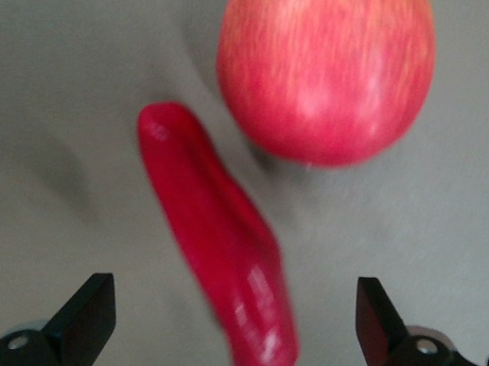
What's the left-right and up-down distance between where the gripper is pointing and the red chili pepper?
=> left 0.3cm, up 2.1cm
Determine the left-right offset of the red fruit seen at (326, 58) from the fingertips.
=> right 2.9cm
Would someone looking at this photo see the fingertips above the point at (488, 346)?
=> yes
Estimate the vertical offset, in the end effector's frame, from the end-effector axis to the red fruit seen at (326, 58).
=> up 9.1cm
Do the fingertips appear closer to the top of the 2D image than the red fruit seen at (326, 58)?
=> no
